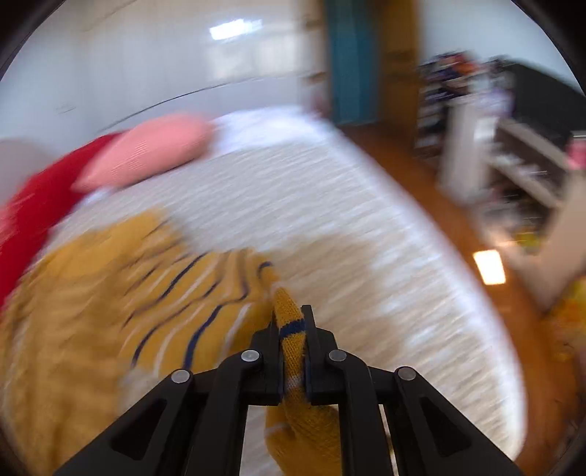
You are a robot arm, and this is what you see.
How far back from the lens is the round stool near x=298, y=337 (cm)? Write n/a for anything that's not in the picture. n/a
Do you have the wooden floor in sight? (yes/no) Yes
